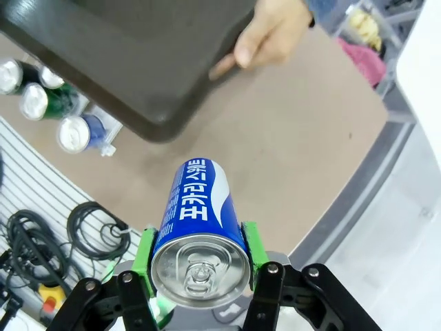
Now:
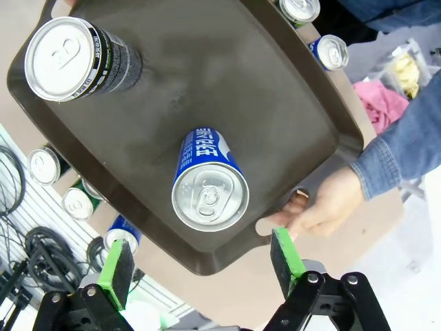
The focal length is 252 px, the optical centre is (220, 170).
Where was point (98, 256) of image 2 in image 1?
[78, 231]
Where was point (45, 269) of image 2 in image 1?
[29, 260]
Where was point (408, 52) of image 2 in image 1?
[360, 8]
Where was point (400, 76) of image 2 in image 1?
[358, 31]
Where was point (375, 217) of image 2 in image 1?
[358, 120]
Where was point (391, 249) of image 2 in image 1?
[398, 202]
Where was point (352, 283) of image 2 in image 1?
on the gripper
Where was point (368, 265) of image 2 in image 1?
[379, 225]
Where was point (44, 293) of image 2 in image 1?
[34, 294]
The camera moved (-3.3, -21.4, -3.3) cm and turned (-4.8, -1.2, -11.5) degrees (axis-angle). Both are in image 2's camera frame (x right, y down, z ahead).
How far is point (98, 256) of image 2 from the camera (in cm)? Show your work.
Match in image 1: (78, 231)
Lens distortion: too large to triangulate
Depth by eye ≈ 64.2 cm
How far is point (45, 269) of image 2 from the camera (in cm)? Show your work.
Match in image 1: (29, 260)
Lens distortion: too large to triangulate
Depth by eye ≈ 61.5 cm
